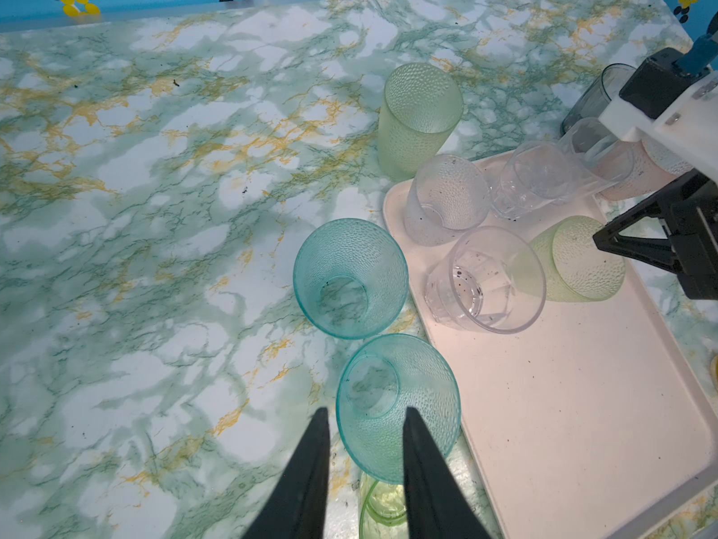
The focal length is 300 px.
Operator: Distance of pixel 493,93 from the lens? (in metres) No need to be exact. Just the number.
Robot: 0.41
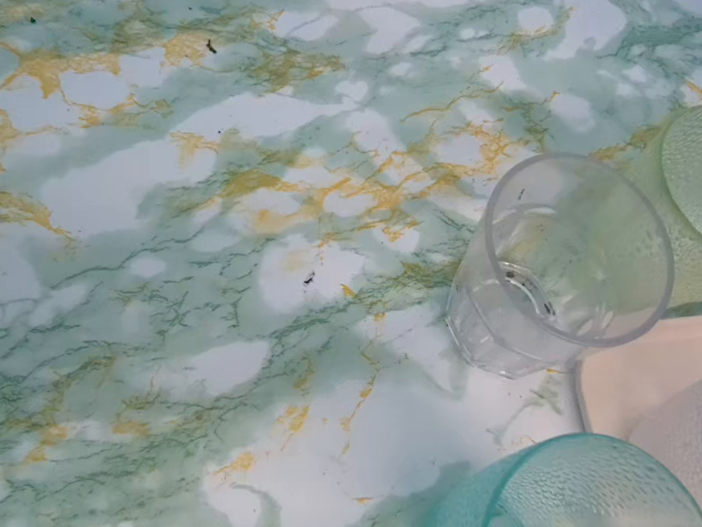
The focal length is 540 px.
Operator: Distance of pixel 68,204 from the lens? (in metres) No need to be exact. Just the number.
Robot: 0.30
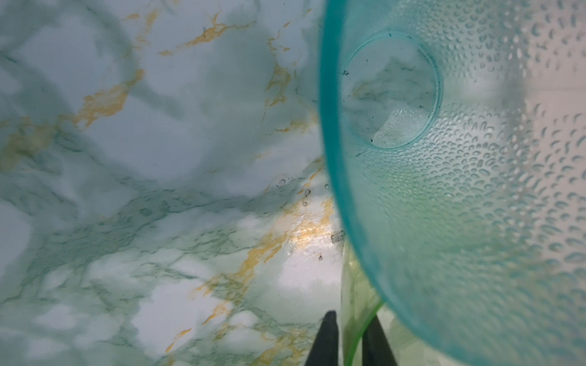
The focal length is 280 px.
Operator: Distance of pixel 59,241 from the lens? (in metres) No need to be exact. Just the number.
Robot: 0.16
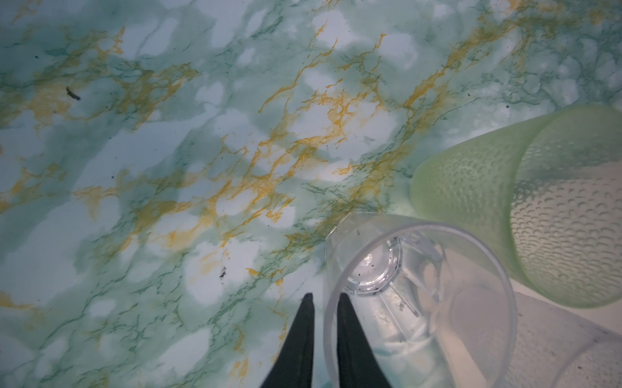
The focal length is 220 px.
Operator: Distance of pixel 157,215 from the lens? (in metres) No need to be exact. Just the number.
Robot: 0.16
